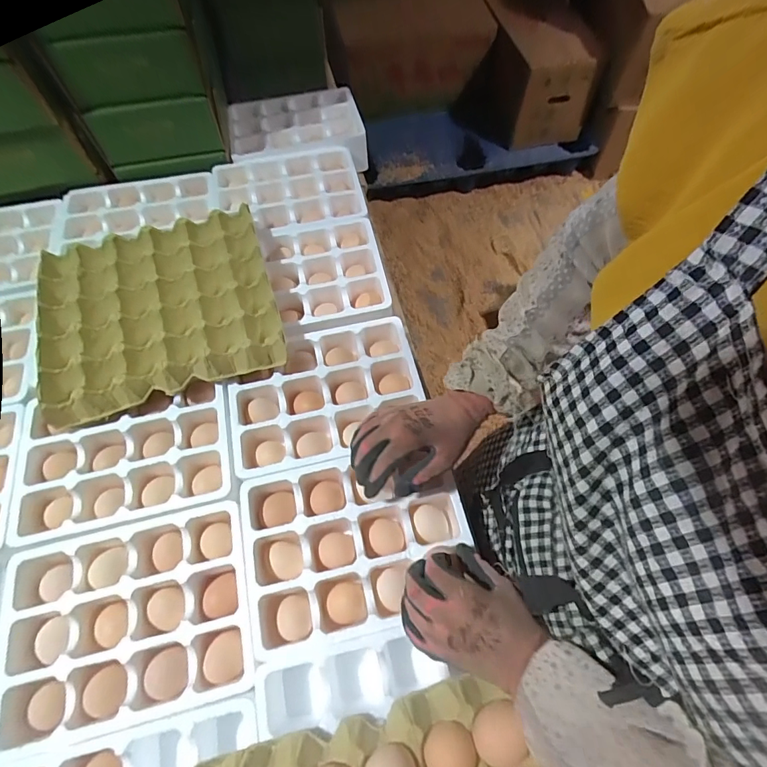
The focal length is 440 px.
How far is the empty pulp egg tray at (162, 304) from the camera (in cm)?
60.3
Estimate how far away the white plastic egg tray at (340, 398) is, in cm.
57.9
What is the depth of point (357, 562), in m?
0.47
